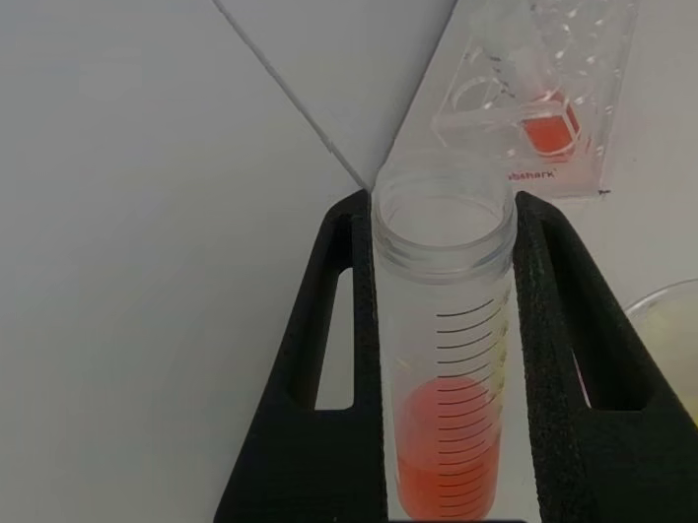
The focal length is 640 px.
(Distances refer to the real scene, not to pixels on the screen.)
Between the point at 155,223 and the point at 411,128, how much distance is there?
231 millimetres

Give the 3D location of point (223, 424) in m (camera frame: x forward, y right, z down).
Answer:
(0.405, -0.077, 0.101)

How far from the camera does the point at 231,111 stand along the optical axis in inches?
15.67

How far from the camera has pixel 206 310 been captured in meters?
0.39

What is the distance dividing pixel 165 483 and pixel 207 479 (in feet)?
0.10

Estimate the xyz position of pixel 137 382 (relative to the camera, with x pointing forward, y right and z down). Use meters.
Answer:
(0.356, -0.114, 0.066)

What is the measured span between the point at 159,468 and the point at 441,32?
42.8 cm

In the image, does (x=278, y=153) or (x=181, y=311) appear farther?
(x=278, y=153)

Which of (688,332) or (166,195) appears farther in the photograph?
(166,195)

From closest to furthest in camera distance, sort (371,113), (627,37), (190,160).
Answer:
(190,160) < (627,37) < (371,113)

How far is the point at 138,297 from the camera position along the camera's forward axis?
0.35 m

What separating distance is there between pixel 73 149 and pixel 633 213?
1.019ft

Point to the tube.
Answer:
(445, 360)

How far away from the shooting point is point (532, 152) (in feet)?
1.20

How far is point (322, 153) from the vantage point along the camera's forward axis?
465mm

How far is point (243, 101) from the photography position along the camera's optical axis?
1.326ft

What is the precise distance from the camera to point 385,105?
0.52 metres

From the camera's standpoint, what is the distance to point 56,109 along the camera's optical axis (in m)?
0.32
